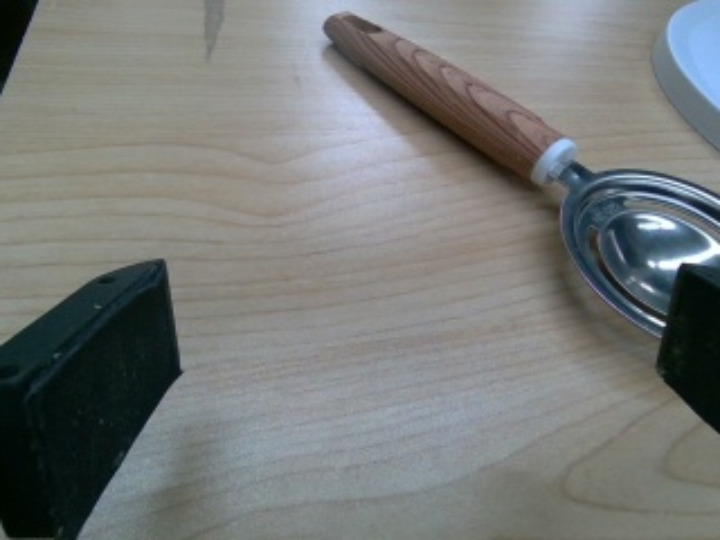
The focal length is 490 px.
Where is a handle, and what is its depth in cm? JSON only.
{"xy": [480, 115], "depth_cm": 17.0}
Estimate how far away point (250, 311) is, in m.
0.129
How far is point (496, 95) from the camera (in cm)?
17.3
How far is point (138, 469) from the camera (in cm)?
10.3
